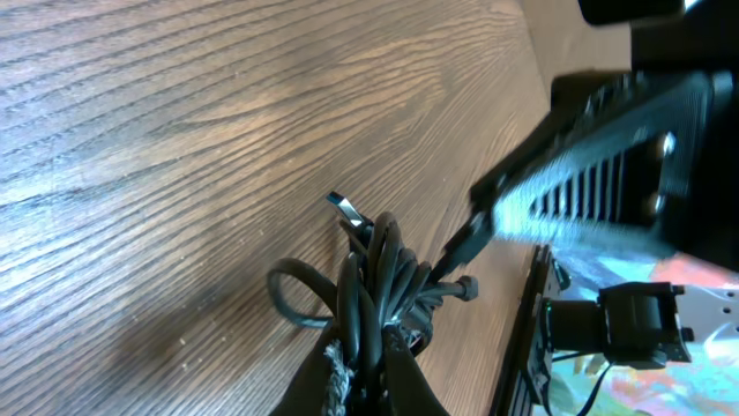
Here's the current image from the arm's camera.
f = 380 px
If I'm looking through this camera, how far away is the spot at pixel (495, 193)?
=> 12.8 cm
Estimate depth: the spot at pixel (502, 96).
=> 59.1 cm
Does the spot at pixel (424, 354) fall at a range of less than 60 cm from the camera?
=> yep
depth from camera for the spot at pixel (434, 242)
=> 35.0 cm
